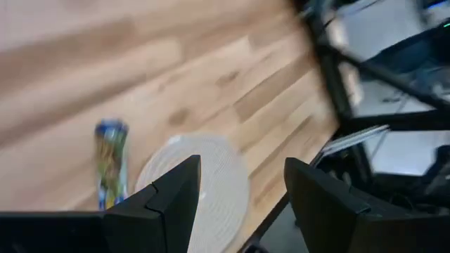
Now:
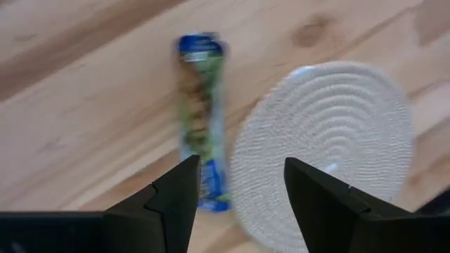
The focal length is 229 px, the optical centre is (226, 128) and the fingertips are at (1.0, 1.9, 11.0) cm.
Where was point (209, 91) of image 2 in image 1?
[118, 154]
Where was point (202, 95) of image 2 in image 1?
[113, 156]
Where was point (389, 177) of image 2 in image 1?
[241, 200]
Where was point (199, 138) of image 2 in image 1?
[111, 183]
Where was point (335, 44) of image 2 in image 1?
[192, 124]
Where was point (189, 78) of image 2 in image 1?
[104, 147]
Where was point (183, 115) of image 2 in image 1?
[100, 170]
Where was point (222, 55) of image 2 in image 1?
[125, 132]
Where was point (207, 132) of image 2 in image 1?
[117, 180]
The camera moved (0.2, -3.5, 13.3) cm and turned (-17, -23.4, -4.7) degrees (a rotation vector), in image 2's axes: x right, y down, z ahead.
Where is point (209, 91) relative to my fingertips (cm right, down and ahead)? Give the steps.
In image 1: (118, 154)
Lens distortion: small, but there's too little parallax to triangulate reliably
Estimated depth ≈ 16.2 cm
Right of the camera = (x - centre x) × depth / focal length = (209 - 226) × 16.2 / 229 = -1.2 cm
Down from the camera = (y - centre y) × depth / focal length = (91 - 128) × 16.2 / 229 = -2.6 cm
From the fingertips = (right, down, depth) - fingertips = (-1.2, -2.6, 16.2) - (1.0, 1.9, 11.0) = (-2.2, -4.5, 5.2) cm
Between the fingers? no
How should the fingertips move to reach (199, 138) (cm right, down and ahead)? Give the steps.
In image 1: (111, 183)
Lens distortion: small
With the camera's turn undone = (111, 183) rotated by (17, 23.4, 4.7) degrees = (214, 106)
Disparity in y = 106 - 138 = -32 px
Pixels from centre = 106 - 128 = -22 px
Depth = (focal length × move down - pixels from centre × move ahead) / disparity = (229 × (-3.5) - (-22) × 13.3) / (-32) = (-801.5 - (-292.6)) / (-32) = -508.9 / (-32) = 15.9 cm
Right of the camera = (x - centre x) × depth / focal length = (199 - 226) × 15.9 / 229 = -1.9 cm
Down from the camera = (y - centre y) × depth / focal length = (138 - 128) × 15.9 / 229 = 0.7 cm
From the fingertips = (right, down, depth) - fingertips = (-1.9, 0.7, 15.9) - (1.0, 1.9, 11.0) = (-2.9, -1.2, 4.9) cm
Between the fingers? no
